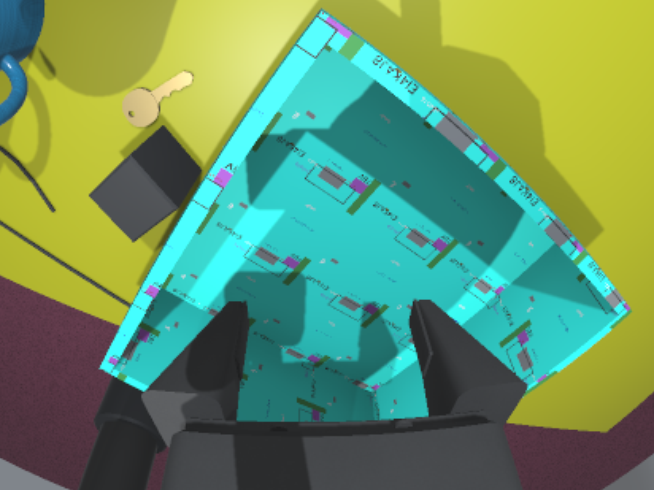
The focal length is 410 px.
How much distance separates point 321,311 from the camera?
0.968 ft

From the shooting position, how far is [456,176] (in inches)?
9.26

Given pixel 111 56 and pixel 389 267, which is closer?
pixel 111 56

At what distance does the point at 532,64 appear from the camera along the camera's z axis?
0.197m

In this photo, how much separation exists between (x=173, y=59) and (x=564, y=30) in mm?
223

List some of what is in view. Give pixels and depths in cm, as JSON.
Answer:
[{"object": "key", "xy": [151, 100], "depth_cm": 20.6}, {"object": "block", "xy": [146, 184], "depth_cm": 18.4}, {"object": "bin", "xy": [361, 246], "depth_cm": 26.3}]

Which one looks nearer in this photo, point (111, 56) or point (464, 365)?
point (464, 365)

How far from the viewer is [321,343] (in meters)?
0.314

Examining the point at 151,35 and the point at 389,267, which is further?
the point at 389,267

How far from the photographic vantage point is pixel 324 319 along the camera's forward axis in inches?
11.79

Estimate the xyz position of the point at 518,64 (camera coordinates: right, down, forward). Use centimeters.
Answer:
(11.0, -10.1, 19.8)

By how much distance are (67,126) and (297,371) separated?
247mm

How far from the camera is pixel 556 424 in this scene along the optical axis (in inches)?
16.53

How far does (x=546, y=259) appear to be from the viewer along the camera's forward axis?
263mm

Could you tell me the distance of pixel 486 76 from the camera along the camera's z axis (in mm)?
203

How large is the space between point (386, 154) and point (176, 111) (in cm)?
12.3

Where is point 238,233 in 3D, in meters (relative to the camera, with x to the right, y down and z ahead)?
(-0.056, -0.007, 0.257)

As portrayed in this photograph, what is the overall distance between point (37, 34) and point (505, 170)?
0.260m
